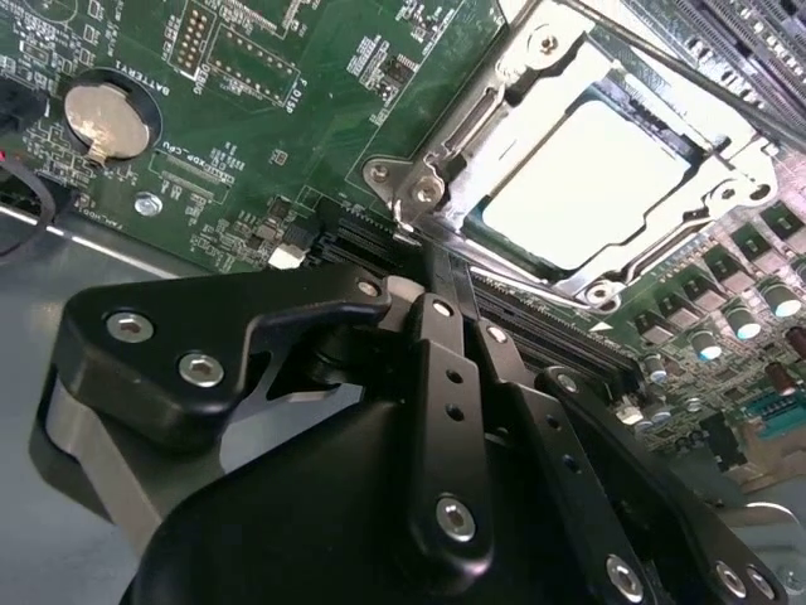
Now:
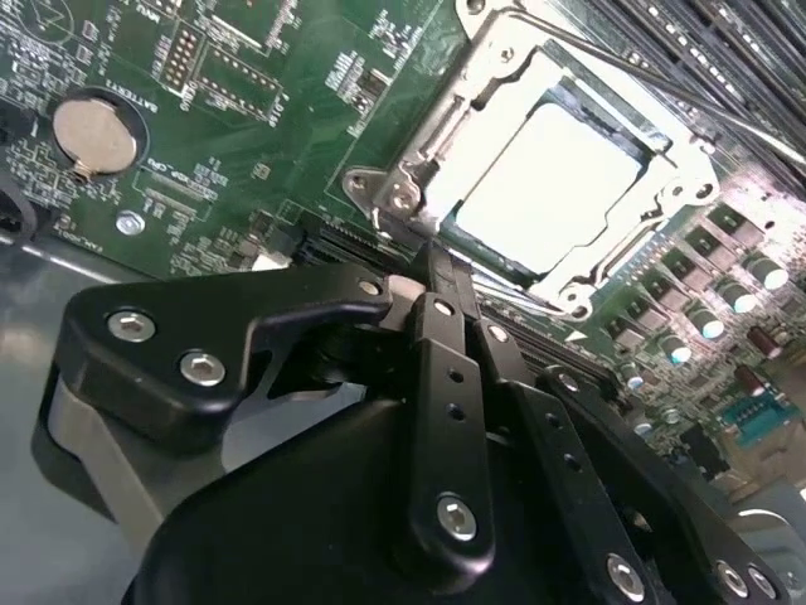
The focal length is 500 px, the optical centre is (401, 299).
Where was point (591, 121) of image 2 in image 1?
[638, 116]
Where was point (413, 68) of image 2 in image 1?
[443, 54]
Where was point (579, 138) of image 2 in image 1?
[623, 136]
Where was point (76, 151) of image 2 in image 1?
[89, 135]
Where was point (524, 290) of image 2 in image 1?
[550, 284]
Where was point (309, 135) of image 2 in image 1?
[328, 122]
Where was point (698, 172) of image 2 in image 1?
[755, 173]
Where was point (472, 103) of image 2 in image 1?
[506, 97]
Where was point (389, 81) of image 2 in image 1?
[416, 67]
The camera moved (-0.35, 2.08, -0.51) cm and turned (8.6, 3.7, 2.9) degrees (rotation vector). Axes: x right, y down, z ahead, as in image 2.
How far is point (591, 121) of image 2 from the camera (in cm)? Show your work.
Same point in image 1: (638, 116)
Lens distortion: small
Without the rotation = (638, 116) rotated by (-8.6, -3.7, -2.9) degrees = (584, 191)
Shift in y = 191 - 121 = 70 px
Pixels from centre = 191 - 299 = -108 px
Depth = (focal length · move down - pixels from centre · move ahead) / shift = (500 · 2.08 - (-108) · (-0.51)) / 70 = (1040 - 55.08) / 70 = 984.92 / 70 = 14.1 cm
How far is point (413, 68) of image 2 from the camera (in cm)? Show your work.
Same point in image 1: (443, 54)
Lens distortion: small
Without the rotation = (443, 54) rotated by (-8.6, -3.7, -2.9) degrees = (399, 141)
Shift in y = 141 - 68 = 73 px
Pixels from centre = 141 - 299 = -158 px
Depth = (focal length · move down - pixels from centre · move ahead) / shift = (500 · 2.08 - (-158) · (-0.51)) / 73 = (1040 - 80.58) / 73 = 959.42 / 73 = 13.1 cm
